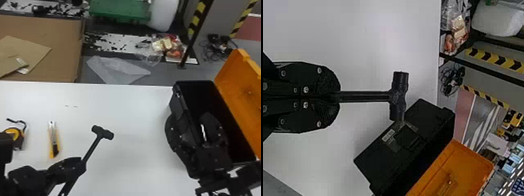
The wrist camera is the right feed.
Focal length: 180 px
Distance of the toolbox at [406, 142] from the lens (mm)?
Approximately 547 millimeters.

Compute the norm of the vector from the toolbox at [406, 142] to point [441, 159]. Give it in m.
Approximately 0.245 meters.

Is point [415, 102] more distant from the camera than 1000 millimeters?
No.

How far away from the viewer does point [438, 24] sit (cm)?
Approximately 55.6 centimeters.

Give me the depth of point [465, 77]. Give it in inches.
Approximately 109.8 inches.

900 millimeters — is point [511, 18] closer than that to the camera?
No.

